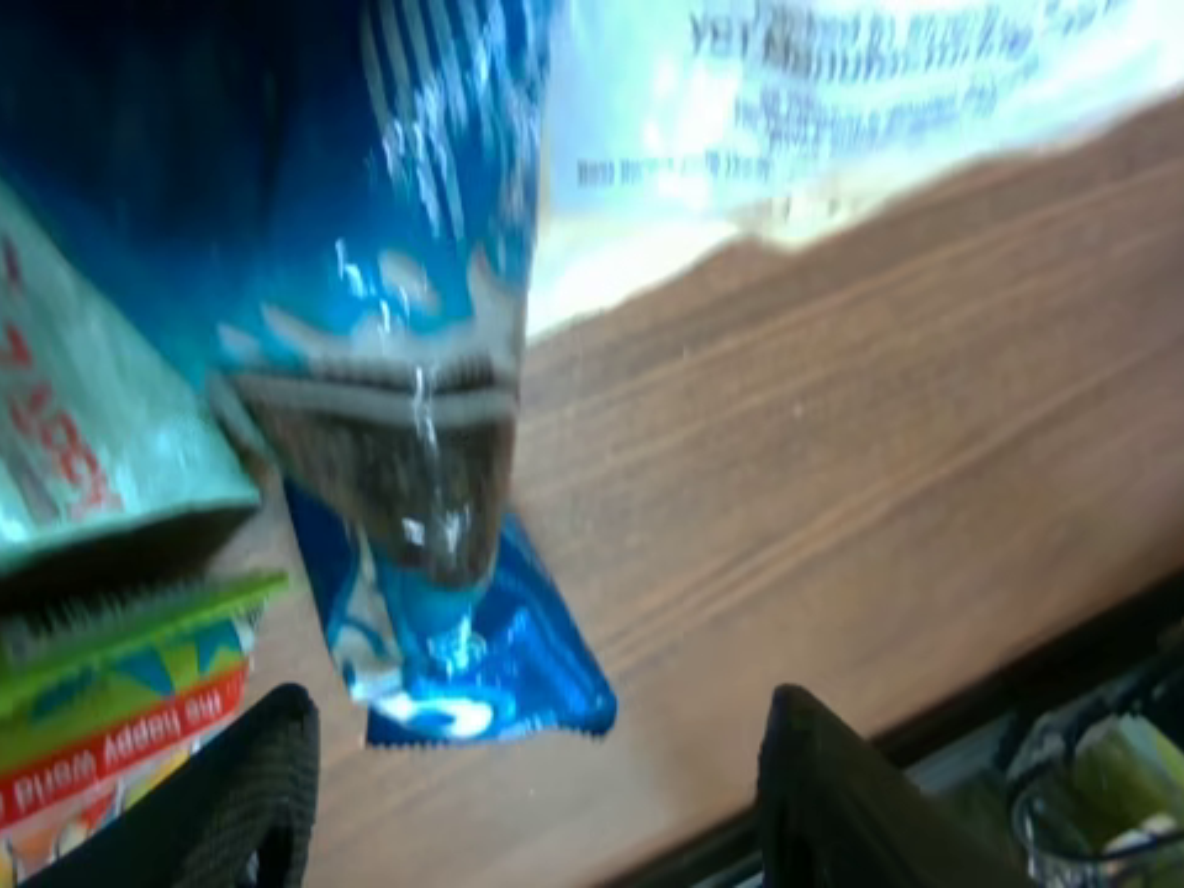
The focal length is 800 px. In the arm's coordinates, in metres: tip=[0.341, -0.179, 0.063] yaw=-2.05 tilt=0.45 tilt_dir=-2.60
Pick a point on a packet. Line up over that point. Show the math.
Packet: pixel (447, 647)
Going straight down, the gripper lands at: (376, 403)
Gap right in the picture ≈ 0.000 m
Gap up in the picture ≈ -0.028 m
Picture right, in the arm's axes = (cos(yaw), sin(yaw)) = (cos(-2.05), sin(-2.05)) = (-0.461, -0.887)
Picture up, in the arm's axes = (-sin(yaw), cos(yaw)) = (0.887, -0.461)
Move = gap right × picture right + gap up × picture up = 0.000 × (-0.461, -0.887) + (-0.028) × (0.887, -0.461) = (-0.025, 0.013) m
Target = tip + move = (0.341, -0.179) + (-0.025, 0.013) = (0.316, -0.166) m
Distance to move = √((-0.025)² + 0.013²) = 0.028 m
Lined up before the move (within 0.02 m)? 0.028 ≥ 0.02, so no
